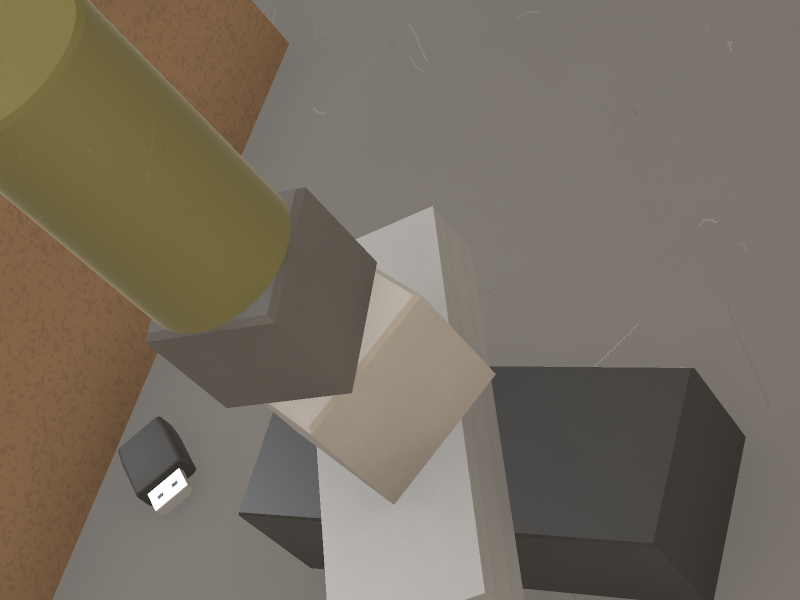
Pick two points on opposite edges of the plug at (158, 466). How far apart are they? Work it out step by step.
Actual size ≈ 2.2 cm
Endpoints: (133, 488), (184, 446)
Size in the image = √((184 - 133)² + (488 - 446)²) = 66 px
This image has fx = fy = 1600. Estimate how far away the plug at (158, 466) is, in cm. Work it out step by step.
Depth = focal length × actual size / size in the image = 1600 × 2.2 / 66 = 53.3 cm
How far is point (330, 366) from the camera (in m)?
0.365
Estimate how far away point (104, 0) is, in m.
0.552
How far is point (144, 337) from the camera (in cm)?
57.3
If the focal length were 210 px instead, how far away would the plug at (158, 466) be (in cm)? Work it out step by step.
Depth = focal length × actual size / size in the image = 210 × 2.2 / 66 = 7.0 cm
